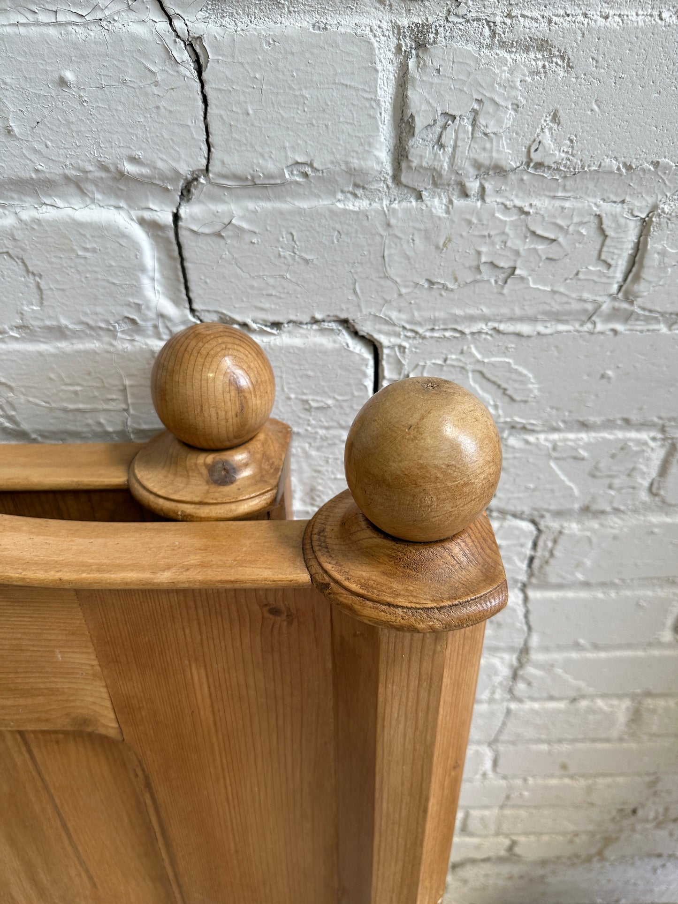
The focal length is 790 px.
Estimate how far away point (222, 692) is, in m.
0.38
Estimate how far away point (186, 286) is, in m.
0.42
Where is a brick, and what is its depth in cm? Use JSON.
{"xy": [401, 262], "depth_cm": 41.9}
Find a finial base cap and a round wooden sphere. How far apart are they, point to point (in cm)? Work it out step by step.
Finial base cap: pixel (403, 571), depth ≈ 31.4 cm
Round wooden sphere: pixel (422, 458), depth ≈ 29.2 cm
Gap in the image plane ≈ 4.5 cm
Depth gap = 31.4 − 29.2 = 2.2 cm
Straight-line distance = √(gap in the image plane² + depth gap²) = √(4.5² + 2.2²) = 5.0 cm
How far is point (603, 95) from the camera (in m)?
0.38
